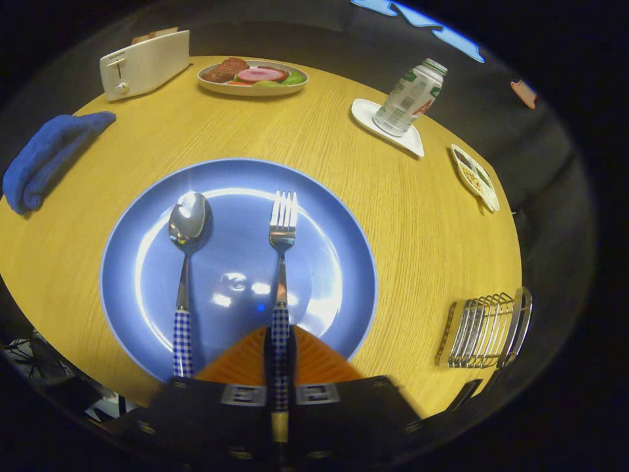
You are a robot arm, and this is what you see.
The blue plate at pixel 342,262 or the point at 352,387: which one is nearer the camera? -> The point at 352,387.
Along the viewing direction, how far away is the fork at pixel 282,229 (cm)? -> 17.0 centimetres.
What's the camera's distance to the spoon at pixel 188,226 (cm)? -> 13.6 centimetres.
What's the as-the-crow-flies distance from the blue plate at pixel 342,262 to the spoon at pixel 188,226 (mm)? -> 124 millimetres.
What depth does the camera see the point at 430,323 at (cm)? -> 19.0 centimetres.
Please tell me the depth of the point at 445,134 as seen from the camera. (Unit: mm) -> 442 millimetres.
